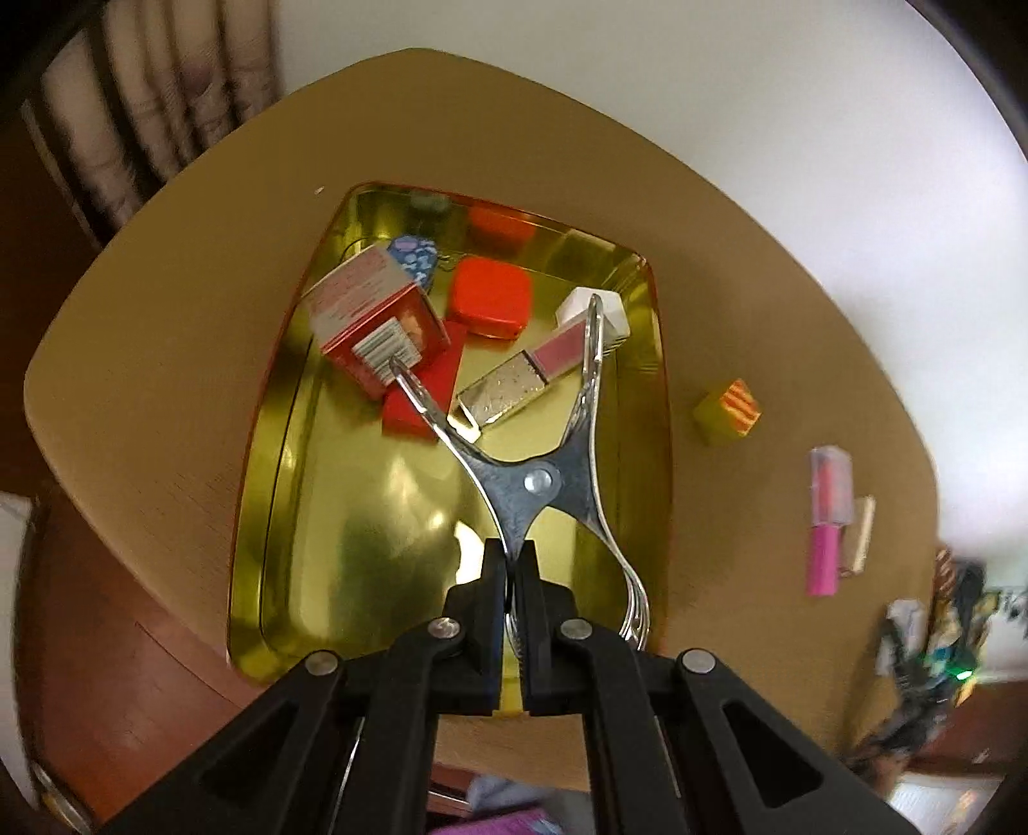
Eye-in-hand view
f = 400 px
Q: What width must the gripper clear to close on the small red box at pixel x=490, y=294? Round it.
A: 2 inches
Q: Roughly how far is the small red box at pixel x=490, y=294 from the red carton at pixel x=369, y=314 in the actual scene? Round it.
A: 4 inches
